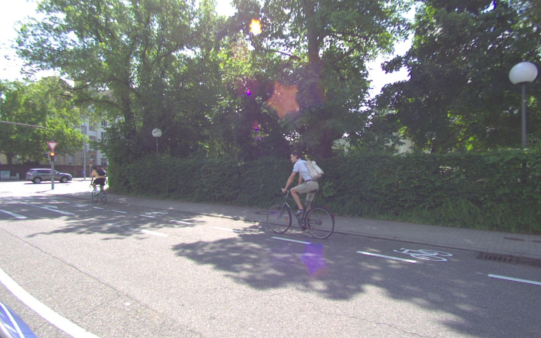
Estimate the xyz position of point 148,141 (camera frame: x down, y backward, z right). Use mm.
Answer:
(-1720, -19605, -7750)

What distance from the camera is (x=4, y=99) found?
51.2 meters

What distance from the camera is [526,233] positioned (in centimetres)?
719

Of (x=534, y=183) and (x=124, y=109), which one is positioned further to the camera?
(x=124, y=109)

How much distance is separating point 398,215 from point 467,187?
1.88 metres

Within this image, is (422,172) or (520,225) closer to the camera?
(520,225)

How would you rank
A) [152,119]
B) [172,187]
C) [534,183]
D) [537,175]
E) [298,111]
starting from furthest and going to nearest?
[152,119]
[172,187]
[298,111]
[534,183]
[537,175]

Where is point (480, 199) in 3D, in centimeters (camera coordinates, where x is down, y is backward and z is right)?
(73, -798, 522)

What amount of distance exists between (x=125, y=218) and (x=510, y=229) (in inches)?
422

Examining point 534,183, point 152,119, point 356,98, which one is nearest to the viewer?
point 534,183

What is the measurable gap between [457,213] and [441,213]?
362 mm

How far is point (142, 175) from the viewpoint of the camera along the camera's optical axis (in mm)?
17438

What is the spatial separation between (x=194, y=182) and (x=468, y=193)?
434 inches

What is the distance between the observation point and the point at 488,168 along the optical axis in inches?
304

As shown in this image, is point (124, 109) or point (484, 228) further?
point (124, 109)

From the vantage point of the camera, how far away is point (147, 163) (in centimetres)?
1687

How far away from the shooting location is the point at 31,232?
24.8 ft

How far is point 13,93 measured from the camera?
162 ft

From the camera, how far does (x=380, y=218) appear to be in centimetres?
916

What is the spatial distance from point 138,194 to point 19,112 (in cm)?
4567

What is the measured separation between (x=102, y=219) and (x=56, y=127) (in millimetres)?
52984

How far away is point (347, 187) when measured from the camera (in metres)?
10.0

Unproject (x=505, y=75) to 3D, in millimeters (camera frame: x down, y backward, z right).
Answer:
(-2776, -9776, 7172)
